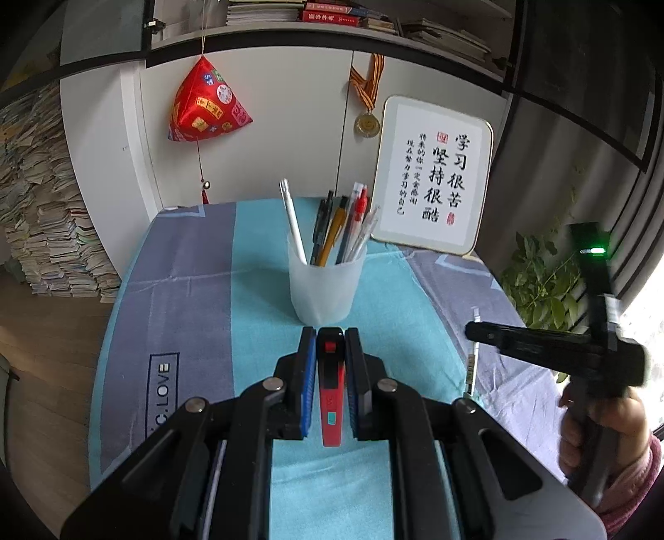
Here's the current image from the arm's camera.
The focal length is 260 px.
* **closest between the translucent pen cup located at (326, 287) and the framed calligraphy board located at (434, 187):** The translucent pen cup
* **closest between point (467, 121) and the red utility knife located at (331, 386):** The red utility knife located at (331, 386)
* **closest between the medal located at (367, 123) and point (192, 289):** Point (192, 289)
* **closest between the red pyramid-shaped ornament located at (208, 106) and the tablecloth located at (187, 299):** The tablecloth
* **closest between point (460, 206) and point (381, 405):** Point (381, 405)
